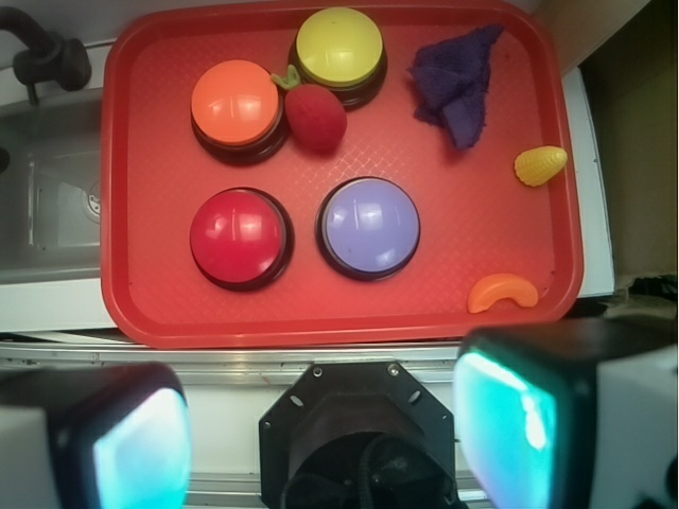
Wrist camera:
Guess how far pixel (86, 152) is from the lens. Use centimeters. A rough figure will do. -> 34 centimeters
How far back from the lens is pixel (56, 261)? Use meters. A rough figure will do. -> 0.33 meters
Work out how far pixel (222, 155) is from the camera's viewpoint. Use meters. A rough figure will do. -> 0.31 meters
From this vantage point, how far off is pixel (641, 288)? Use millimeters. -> 292 millimeters
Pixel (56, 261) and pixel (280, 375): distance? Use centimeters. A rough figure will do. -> 25 centimeters
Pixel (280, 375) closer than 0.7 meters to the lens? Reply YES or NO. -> YES
